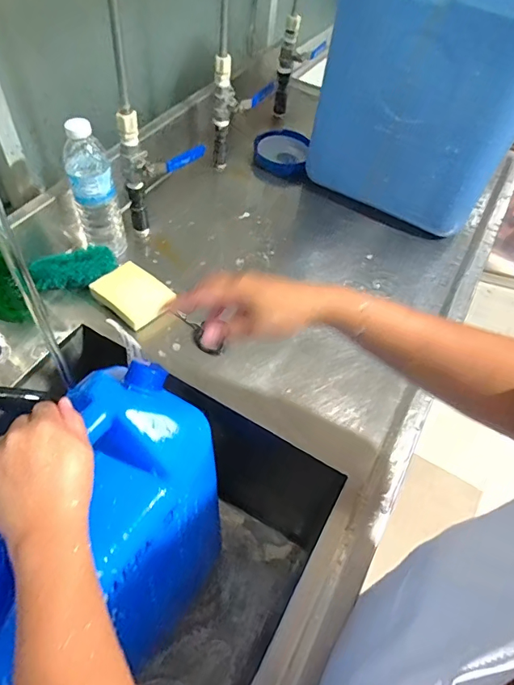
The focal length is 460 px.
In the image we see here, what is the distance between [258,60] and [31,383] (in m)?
0.81

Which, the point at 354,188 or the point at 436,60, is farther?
the point at 354,188

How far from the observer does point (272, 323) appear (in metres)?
0.44

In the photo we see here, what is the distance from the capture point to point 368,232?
2.753 ft

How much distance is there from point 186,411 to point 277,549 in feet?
1.60

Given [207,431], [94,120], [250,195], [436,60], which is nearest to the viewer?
[207,431]

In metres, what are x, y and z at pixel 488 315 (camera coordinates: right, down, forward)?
(1.022, -0.120, 2.030)

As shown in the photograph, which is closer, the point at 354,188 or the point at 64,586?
the point at 64,586

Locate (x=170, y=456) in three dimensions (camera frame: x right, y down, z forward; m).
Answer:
(-0.083, 0.109, 0.440)

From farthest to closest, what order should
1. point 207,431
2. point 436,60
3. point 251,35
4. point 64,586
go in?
point 251,35, point 436,60, point 207,431, point 64,586

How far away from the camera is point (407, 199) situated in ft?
2.65

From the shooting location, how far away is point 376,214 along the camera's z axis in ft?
2.84

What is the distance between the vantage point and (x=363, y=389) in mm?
641

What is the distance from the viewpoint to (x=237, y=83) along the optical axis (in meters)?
1.00

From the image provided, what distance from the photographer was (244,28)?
3.322 feet

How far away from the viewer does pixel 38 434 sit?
353mm

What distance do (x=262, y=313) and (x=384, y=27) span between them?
0.49m

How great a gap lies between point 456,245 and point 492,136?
194 millimetres

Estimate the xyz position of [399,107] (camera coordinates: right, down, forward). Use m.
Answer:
(0.214, -0.354, 0.690)

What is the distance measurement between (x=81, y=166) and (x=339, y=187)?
1.515ft

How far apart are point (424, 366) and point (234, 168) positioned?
631 millimetres

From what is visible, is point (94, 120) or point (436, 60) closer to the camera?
point (436, 60)

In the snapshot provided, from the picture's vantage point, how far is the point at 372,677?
11.00 inches
